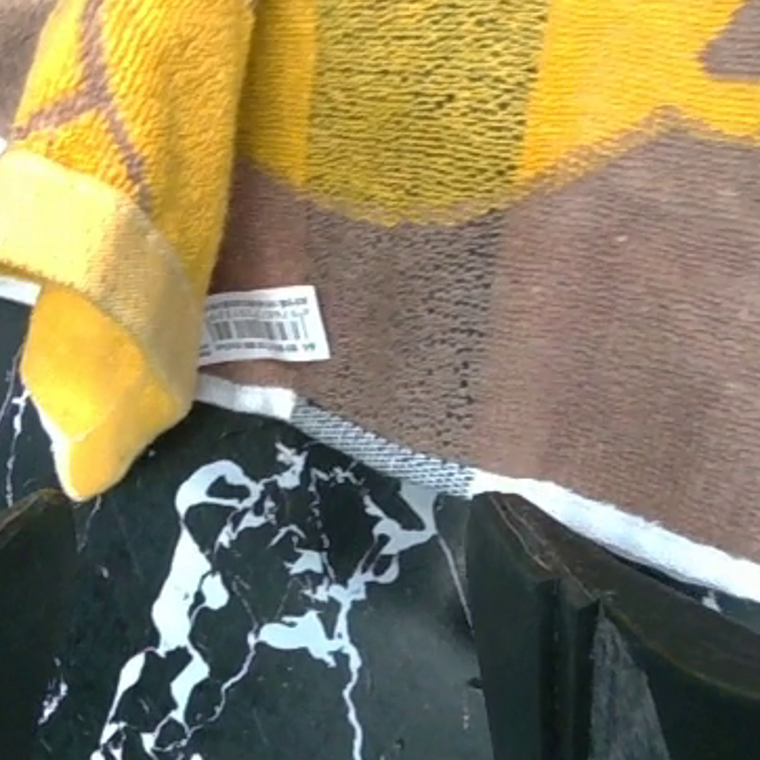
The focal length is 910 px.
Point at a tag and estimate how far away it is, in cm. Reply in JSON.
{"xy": [263, 322], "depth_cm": 19.5}
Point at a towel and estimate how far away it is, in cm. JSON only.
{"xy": [622, 183], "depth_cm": 16.5}
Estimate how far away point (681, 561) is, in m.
0.167
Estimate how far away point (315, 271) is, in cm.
18.9
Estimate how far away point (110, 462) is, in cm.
19.7
